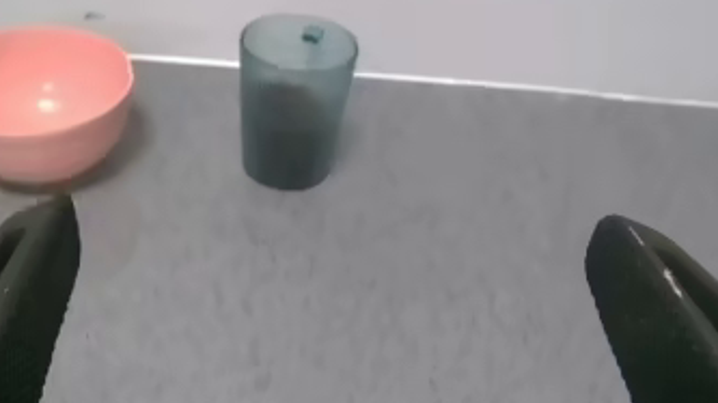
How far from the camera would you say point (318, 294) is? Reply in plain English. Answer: Point (318, 294) lies at roughly 47.0 centimetres from the camera.
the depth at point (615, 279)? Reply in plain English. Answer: From the viewpoint of this photo, point (615, 279) is 12.2 centimetres away.
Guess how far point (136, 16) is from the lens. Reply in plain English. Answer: The depth of point (136, 16) is 64.7 centimetres.
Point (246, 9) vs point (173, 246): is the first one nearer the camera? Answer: No.
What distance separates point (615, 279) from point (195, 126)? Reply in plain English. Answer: The distance of point (615, 279) from point (195, 126) is about 51.8 centimetres.
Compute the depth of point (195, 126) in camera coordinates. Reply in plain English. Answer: Point (195, 126) has a depth from the camera of 60.0 centimetres.
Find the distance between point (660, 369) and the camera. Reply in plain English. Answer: From the lens, point (660, 369) is about 10.6 centimetres away.
